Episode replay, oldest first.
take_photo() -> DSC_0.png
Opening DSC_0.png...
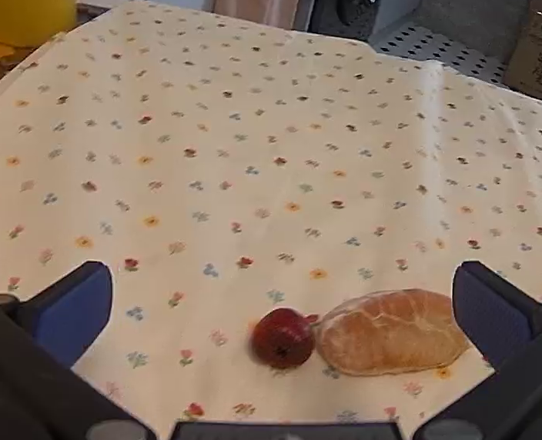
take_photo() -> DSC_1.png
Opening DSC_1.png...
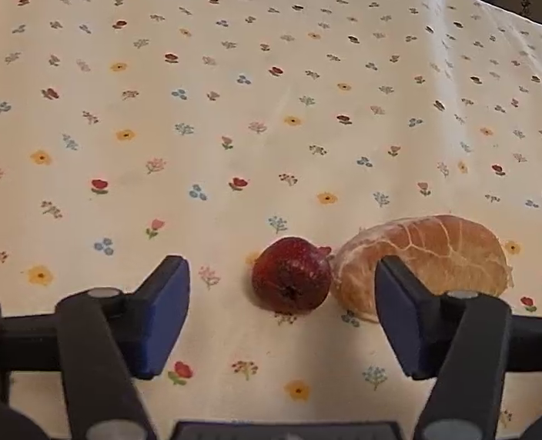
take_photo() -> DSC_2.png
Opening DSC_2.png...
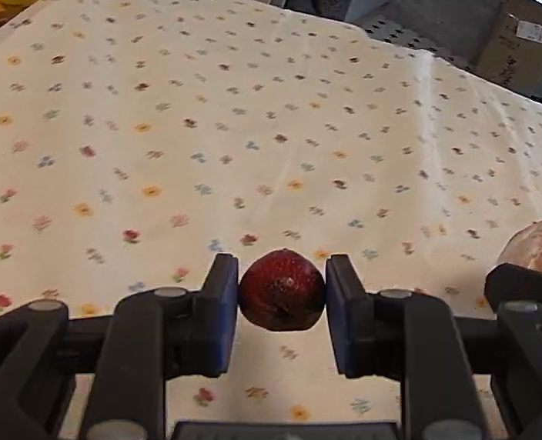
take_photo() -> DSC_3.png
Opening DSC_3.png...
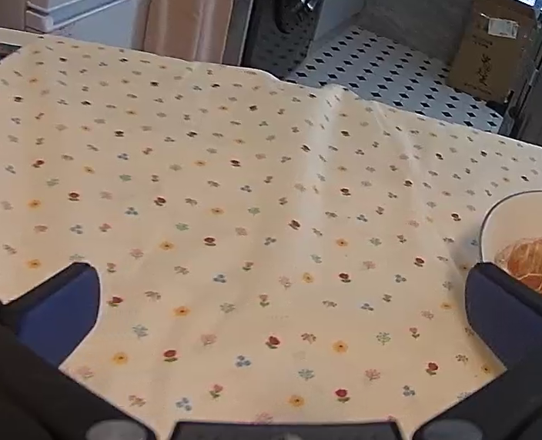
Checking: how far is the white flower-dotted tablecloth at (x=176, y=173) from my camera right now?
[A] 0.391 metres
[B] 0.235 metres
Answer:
A
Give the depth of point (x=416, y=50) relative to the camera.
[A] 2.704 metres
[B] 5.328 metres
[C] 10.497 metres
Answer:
A
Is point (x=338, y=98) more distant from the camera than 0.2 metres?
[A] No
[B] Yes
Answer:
B
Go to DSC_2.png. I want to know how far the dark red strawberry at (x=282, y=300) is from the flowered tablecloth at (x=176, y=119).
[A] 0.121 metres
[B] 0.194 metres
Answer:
B
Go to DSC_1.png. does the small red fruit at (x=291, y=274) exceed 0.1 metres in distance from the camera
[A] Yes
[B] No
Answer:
A
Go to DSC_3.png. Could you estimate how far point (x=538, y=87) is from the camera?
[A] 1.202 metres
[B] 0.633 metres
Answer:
A
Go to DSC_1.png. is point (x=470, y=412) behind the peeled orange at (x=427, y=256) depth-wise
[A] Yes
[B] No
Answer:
B
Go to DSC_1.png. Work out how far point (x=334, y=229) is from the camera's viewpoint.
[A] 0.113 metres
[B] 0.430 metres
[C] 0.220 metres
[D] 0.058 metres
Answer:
C
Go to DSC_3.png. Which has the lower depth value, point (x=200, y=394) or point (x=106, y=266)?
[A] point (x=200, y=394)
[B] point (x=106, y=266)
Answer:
A
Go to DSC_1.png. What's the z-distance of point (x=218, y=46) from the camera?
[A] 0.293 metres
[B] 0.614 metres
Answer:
A
